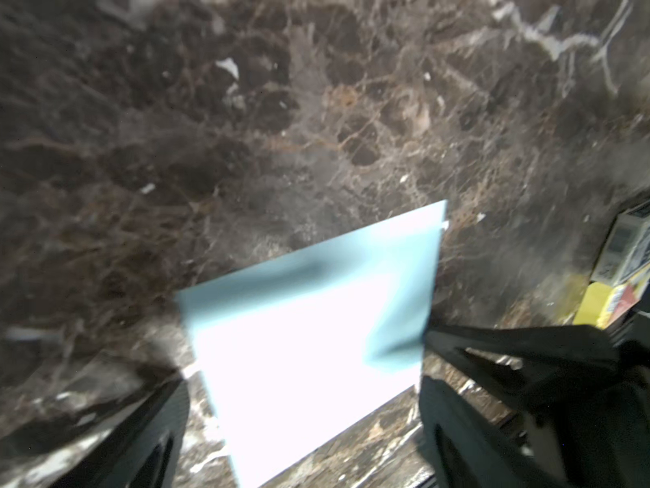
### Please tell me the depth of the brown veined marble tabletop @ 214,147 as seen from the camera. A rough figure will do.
Roughly 7 cm.

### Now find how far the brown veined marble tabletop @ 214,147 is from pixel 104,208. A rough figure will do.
Close to 3 cm.

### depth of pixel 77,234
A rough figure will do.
Its depth is about 6 cm.

